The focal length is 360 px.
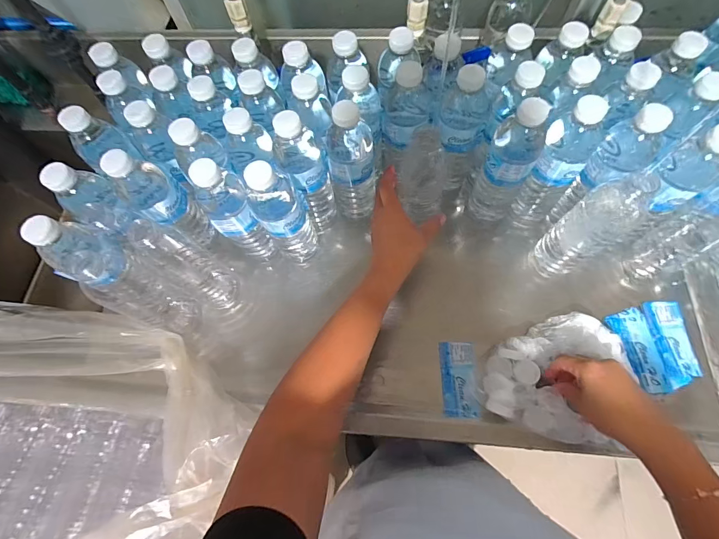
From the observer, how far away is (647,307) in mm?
505

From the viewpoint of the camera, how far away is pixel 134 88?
481mm

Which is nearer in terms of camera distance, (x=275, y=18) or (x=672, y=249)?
(x=672, y=249)

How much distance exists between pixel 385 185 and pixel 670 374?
0.442 m

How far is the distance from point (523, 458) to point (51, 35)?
1.658 m

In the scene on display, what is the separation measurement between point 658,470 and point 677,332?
233 mm

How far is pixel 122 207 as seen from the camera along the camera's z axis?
1.456 feet

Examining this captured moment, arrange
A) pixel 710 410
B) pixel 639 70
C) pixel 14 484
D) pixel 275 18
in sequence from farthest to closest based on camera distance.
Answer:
pixel 275 18, pixel 14 484, pixel 710 410, pixel 639 70

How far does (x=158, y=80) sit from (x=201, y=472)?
471 mm

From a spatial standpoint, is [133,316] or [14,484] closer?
[133,316]

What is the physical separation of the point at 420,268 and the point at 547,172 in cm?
21.8

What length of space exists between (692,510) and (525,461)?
111.4 cm

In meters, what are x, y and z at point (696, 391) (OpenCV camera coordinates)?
(0.430, 0.155, 0.461)

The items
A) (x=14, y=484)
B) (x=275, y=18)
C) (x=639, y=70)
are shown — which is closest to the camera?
(x=639, y=70)

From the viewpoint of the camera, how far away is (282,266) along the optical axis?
572 millimetres

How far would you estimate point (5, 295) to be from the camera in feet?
3.282

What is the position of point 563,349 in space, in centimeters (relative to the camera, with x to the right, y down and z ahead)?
(26.8, 10.5, 47.5)

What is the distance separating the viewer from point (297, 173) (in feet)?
1.486

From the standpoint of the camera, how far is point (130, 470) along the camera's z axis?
0.624m

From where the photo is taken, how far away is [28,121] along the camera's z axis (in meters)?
0.725

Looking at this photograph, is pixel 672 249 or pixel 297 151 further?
pixel 672 249

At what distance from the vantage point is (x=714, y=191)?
428 mm

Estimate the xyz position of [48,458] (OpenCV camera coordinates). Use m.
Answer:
(-0.473, 0.287, 0.549)
